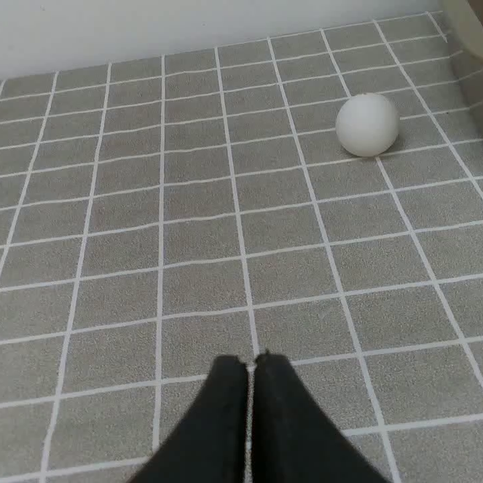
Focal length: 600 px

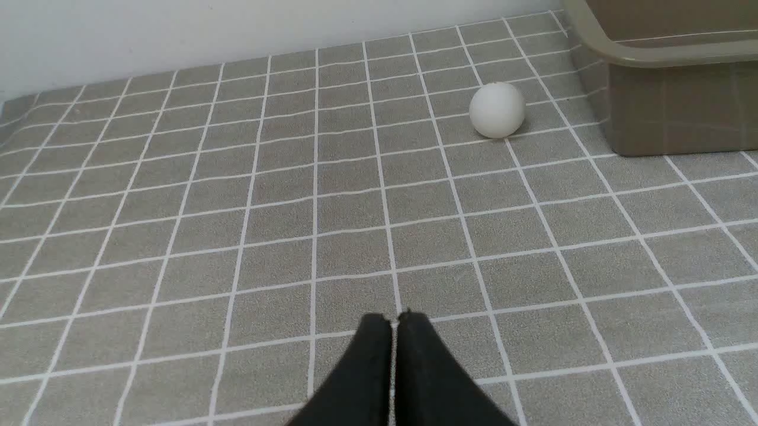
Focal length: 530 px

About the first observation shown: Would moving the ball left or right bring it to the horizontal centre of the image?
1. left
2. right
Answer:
1.
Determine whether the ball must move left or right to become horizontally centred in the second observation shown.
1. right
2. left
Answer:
2.
